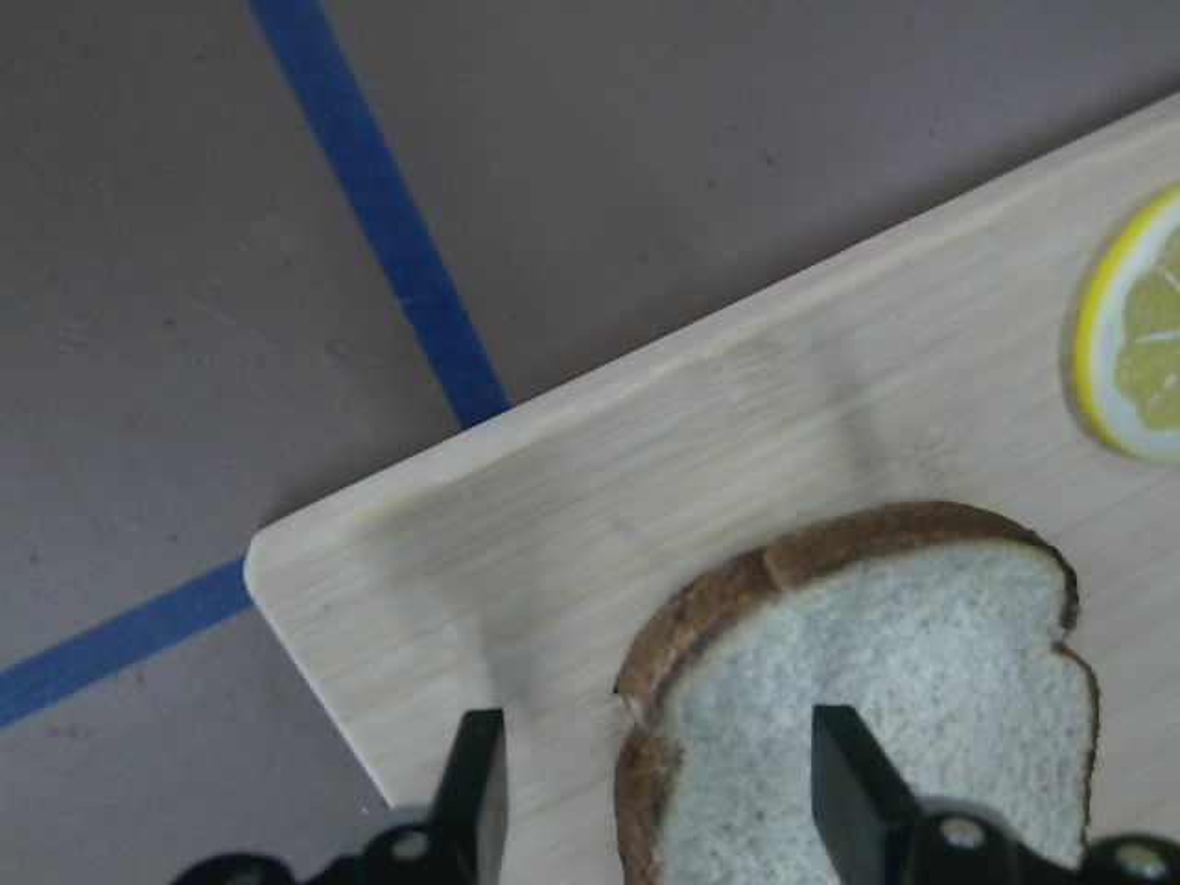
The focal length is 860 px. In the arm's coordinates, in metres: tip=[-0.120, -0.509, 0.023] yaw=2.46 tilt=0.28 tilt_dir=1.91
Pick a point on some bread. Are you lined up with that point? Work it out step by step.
Bread: pixel (924, 616)
Where the gripper would land: (656, 751)
Gap right in the picture ~ 0.051 m
Gap up in the picture ~ 0.022 m
Picture right, in the arm's axes = (cos(yaw), sin(yaw)) = (cos(2.46), sin(2.46)) = (-0.777, 0.630)
Picture up, in the arm's axes = (-sin(yaw), cos(yaw)) = (-0.630, -0.777)
Move = gap right * picture right + gap up * picture up = 0.051 * (-0.777, 0.630) + 0.022 * (-0.630, -0.777) = (-0.053, 0.015) m
Target = tip + move = (-0.120, -0.509) + (-0.053, 0.015) = (-0.173, -0.494) m
Distance to move = sqrt((-0.053)**2 + 0.015**2) = 0.055 m
Lined up (within 0.02 m)? 0.055 >= 0.02, so no
